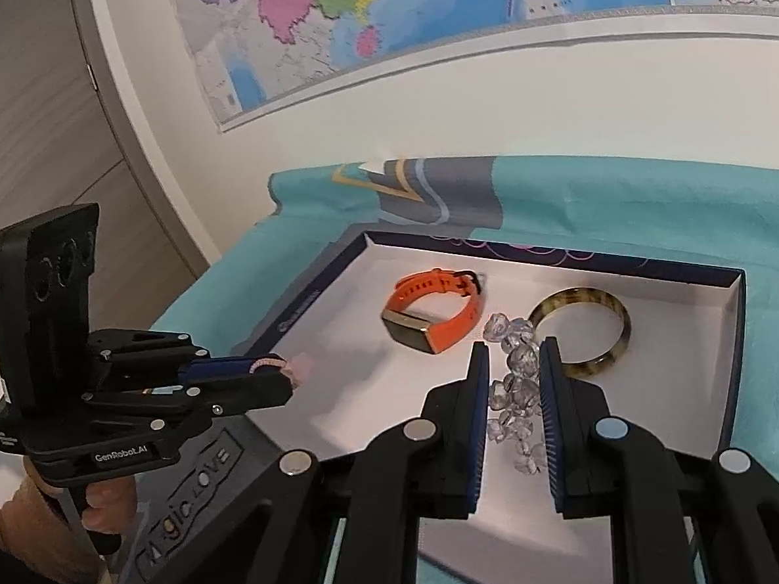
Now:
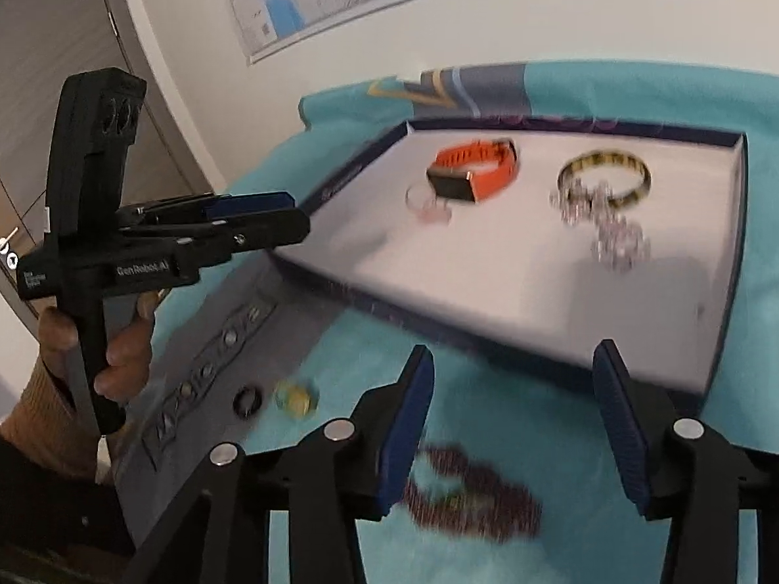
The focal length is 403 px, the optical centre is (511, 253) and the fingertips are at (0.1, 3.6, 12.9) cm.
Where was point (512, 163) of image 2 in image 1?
[476, 301]
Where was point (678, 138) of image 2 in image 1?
[664, 275]
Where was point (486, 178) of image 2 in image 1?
[444, 328]
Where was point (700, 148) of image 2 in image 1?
[690, 284]
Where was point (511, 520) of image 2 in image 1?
out of view
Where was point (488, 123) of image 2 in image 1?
[450, 244]
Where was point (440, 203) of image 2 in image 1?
[398, 347]
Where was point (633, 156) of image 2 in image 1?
[611, 295]
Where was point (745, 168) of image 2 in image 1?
[742, 312]
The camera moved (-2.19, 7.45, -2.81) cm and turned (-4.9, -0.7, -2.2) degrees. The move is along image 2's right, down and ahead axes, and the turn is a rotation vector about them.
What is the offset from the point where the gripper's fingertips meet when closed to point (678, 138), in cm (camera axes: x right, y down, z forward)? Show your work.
Same point in image 1: (664, 275)
Lens distortion: too large to triangulate
Depth by eye ≈ 24.8 cm
Right of the camera ≈ 11.3 cm
Down from the camera ≈ -7.8 cm
Offset = (right, down, depth) - fingertips = (11.3, -7.8, 24.8) - (0.1, 3.6, 12.9) = (11.2, -11.4, 11.9) cm
Between the fingers? no
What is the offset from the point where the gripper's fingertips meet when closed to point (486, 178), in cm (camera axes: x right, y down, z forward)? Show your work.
Same point in image 1: (444, 328)
Lens distortion: small
Corrected for the turn = (444, 328) rotated by (4.9, 0.7, 2.2) degrees = (448, 290)
Shift in y = 290 - 178 = 112 px
Pixels from centre = 290 - 253 = 37 px
Depth = (focal length * move down - pixels from centre * move ahead) / shift = (403 * 7.45 - 37 * (-2.81)) / 112 = (3002.35 - (-103.97)) / 112 = 3106.32 / 112 = 27.7 cm
Right of the camera = (x - centre x) * depth / focal length = (486 - 511) * 27.7 / 403 = -1.7 cm
Down from the camera = (y - centre y) * depth / focal length = (178 - 253) * 27.7 / 403 = -5.2 cm
Offset = (right, down, depth) - fingertips = (-1.7, -5.2, 27.7) - (0.1, 3.6, 12.9) = (-1.8, -8.8, 14.8) cm
Between the fingers? no
